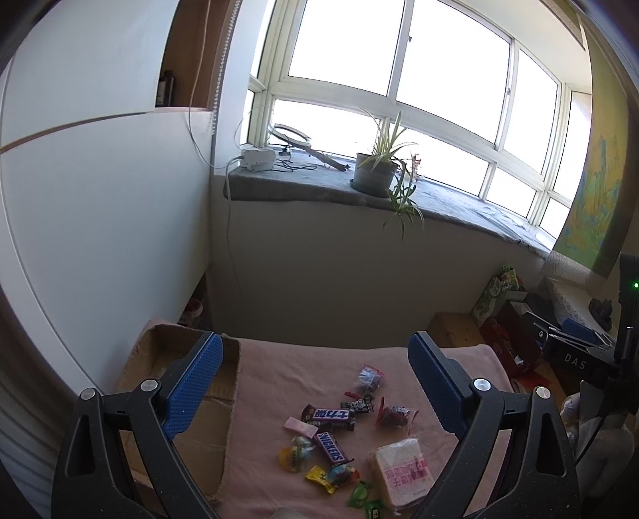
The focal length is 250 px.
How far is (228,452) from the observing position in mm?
247

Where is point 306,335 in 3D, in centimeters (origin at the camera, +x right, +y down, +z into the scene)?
(-3.5, 29.9, 100.1)

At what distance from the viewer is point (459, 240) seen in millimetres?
808

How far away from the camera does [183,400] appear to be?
0.232 ft

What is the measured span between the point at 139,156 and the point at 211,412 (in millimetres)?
426

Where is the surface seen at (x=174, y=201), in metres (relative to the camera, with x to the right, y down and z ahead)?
(-0.321, -0.145, 0.483)

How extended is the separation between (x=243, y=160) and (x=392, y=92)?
3.563 ft

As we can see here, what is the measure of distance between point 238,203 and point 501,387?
2.841 ft

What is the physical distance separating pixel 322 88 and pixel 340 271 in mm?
1058

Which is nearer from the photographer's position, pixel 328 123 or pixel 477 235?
pixel 477 235

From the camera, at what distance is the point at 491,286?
3.007ft

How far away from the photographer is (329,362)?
0.423m

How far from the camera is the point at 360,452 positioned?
282mm

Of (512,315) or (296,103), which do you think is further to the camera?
(296,103)

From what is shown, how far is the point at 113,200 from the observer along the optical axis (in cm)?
26.9

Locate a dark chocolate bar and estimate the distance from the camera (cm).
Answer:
(330, 416), 31.6 cm

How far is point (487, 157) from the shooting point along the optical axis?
4.276ft

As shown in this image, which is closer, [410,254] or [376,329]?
[410,254]
